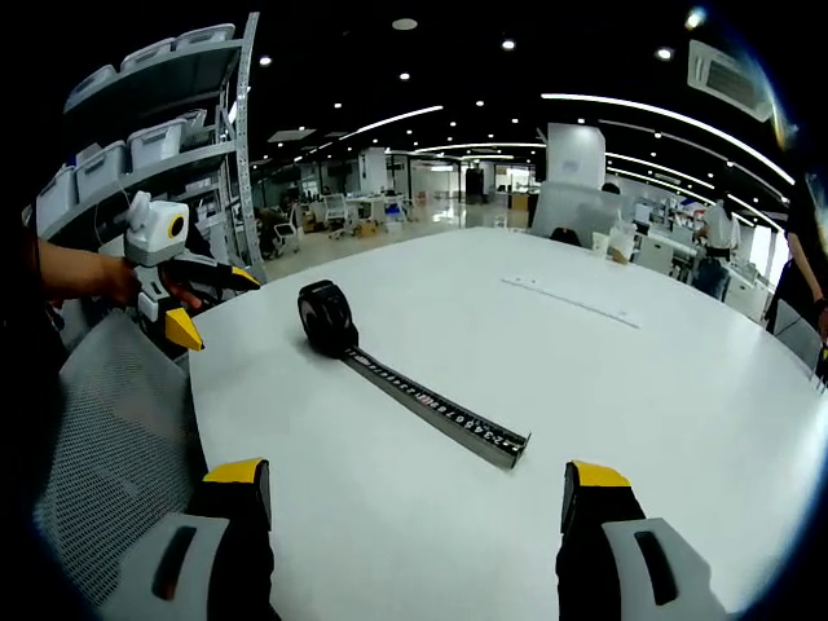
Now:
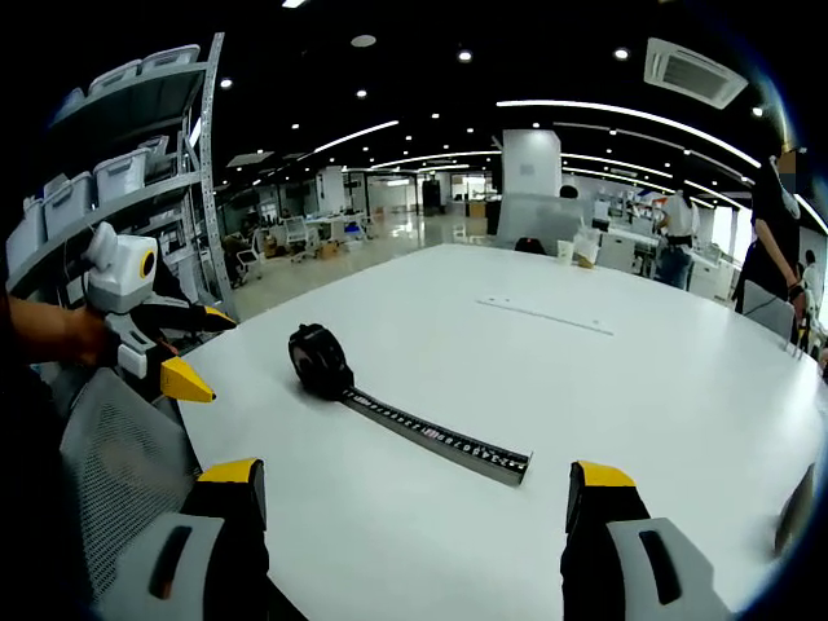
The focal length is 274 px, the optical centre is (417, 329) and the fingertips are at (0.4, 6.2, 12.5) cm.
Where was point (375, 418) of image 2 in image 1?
[373, 379]
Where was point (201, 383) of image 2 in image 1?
[193, 332]
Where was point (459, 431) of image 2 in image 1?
[455, 401]
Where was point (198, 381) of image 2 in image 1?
[192, 329]
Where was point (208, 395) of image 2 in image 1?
[198, 344]
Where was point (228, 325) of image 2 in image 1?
[252, 286]
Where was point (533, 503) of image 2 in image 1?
[525, 488]
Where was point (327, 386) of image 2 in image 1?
[331, 343]
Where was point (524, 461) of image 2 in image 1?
[520, 442]
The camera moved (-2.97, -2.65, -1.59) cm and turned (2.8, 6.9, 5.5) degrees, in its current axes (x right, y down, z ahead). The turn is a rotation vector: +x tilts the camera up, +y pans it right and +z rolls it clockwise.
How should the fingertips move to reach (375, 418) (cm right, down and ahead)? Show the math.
In image 1: (373, 379)
Lens distortion: small
Without the rotation = (373, 379) rotated by (-2.8, -6.9, -5.5) degrees = (344, 400)
Shift in x = 344 − 375 = -31 px
Pixels from centre = 344 − 417 = -73 px
Depth = (focal length × move right − pixels from centre × move ahead) / shift = (274 × (-2.97) − (-73) × (-1.59)) / (-31) = (-813.78 − 116.07) / (-31) = -929.85 / (-31) = 30.0 cm
Right of the camera ≈ -4.8 cm
Down from the camera ≈ 10.1 cm
Offset = (right, down, depth) − fingertips = (-4.8, 10.1, 30.0) − (0.4, 6.2, 12.5) = (-5.2, 3.9, 17.5) cm
Is that point where the fingertips would close? no
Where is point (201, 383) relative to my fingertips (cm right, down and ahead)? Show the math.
In image 1: (193, 332)
Lens distortion: too large to triangulate
Estimated depth ≈ 14.7 cm
Right of the camera ≈ -15.4 cm
Down from the camera ≈ 3.8 cm
Offset = (right, down, depth) − fingertips = (-15.4, 3.8, 14.7) − (0.4, 6.2, 12.5) = (-15.8, -2.4, 2.2) cm
Is that point where the fingertips would close? no
